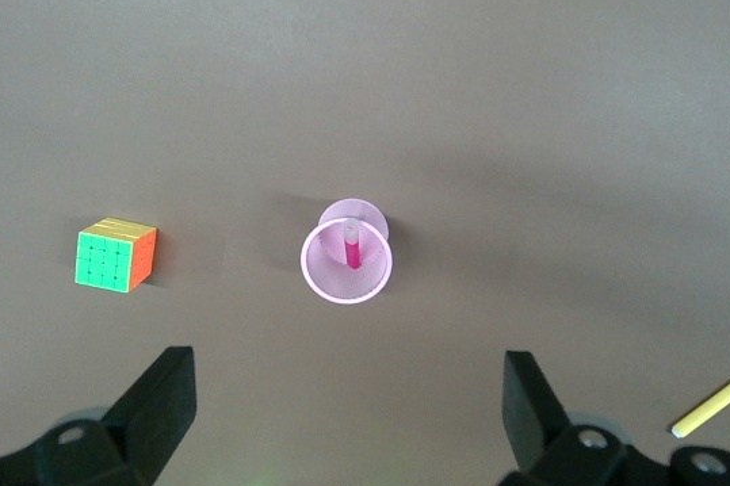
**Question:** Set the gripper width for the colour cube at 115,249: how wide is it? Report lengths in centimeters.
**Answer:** I'd say 7.9 cm.

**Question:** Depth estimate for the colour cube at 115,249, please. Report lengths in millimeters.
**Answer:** Depth: 563 mm.

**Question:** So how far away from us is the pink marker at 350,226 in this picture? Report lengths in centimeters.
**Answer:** Around 55.7 cm.

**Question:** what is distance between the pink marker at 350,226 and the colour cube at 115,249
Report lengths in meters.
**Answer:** 0.255 m

